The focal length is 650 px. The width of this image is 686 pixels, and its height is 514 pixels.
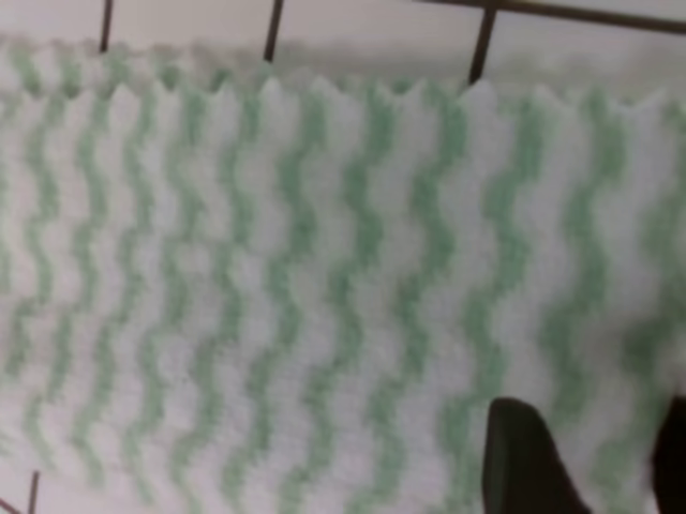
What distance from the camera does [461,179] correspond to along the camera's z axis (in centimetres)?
13.9

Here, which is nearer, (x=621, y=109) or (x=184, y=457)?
(x=621, y=109)

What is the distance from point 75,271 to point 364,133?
0.290 ft

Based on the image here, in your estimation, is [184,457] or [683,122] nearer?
[683,122]

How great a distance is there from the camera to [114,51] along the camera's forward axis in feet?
0.547

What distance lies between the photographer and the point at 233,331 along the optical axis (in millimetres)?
162

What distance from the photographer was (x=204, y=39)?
159mm

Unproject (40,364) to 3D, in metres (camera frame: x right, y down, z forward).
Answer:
(-0.081, 0.025, 0.182)

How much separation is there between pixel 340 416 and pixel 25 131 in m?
0.113

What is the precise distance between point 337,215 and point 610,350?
0.064 m

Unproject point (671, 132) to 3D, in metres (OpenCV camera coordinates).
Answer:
(0.064, -0.027, 0.123)

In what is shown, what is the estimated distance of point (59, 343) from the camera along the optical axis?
18.1 cm

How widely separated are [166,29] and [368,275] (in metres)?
0.079

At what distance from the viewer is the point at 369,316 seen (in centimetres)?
14.9

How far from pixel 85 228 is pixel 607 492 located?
0.137 meters

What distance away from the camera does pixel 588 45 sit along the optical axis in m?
0.128

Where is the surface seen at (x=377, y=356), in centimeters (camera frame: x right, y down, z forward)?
(1.1, 1.8, 14.9)

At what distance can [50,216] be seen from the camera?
0.176 metres

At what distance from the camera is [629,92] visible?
0.413ft
